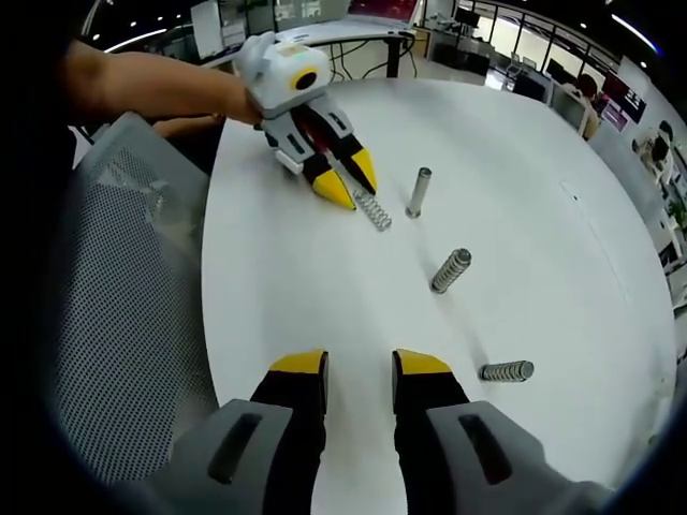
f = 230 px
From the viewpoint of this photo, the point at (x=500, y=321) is 0.17 metres away.
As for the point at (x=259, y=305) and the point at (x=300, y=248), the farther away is the point at (x=300, y=248).
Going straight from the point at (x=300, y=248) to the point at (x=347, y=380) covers 0.12 metres.
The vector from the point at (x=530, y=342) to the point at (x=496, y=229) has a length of 0.13 metres.
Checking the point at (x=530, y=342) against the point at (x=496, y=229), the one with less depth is the point at (x=530, y=342).
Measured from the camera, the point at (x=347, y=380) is 0.15 metres away.
